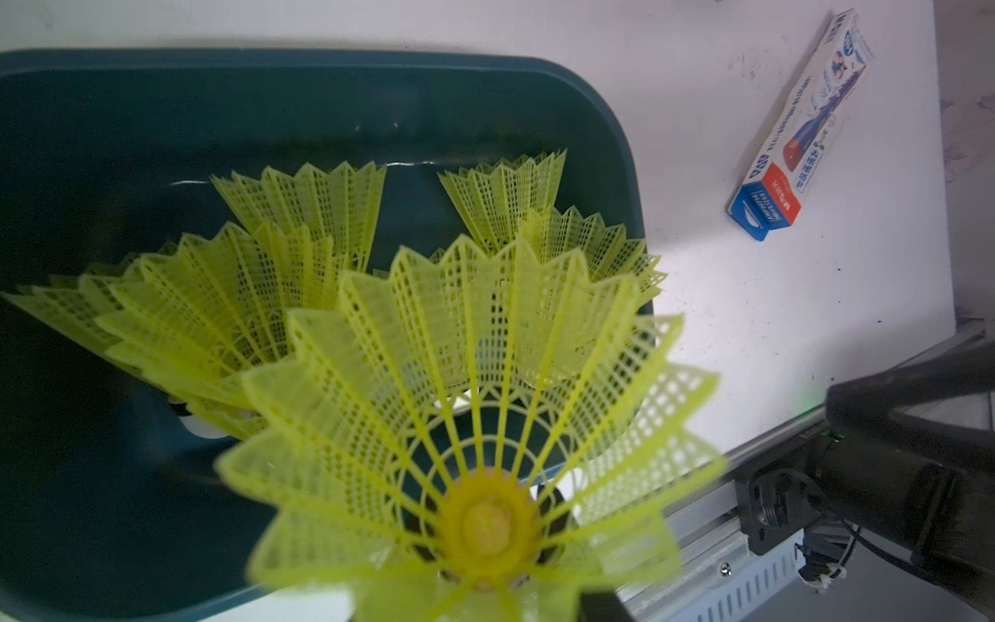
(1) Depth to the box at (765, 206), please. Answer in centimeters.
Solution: Roughly 26.6 cm.
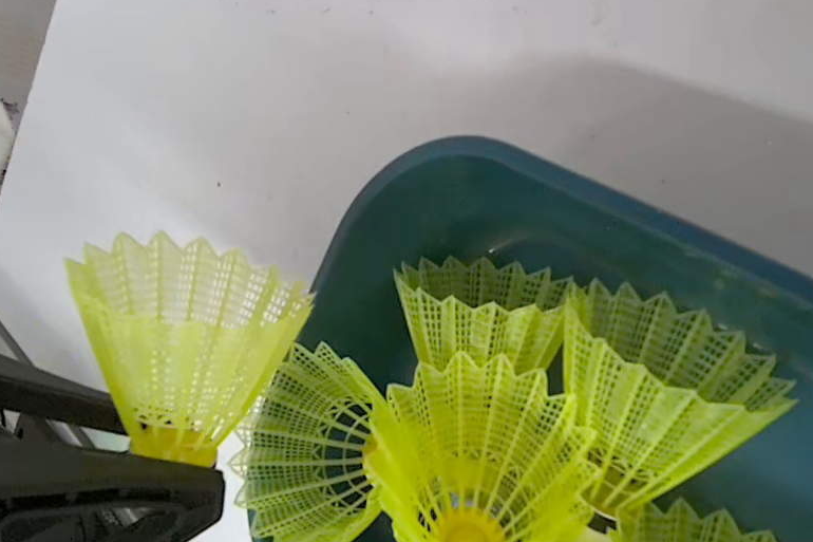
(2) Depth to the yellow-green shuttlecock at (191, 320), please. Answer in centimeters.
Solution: Roughly 19.9 cm.
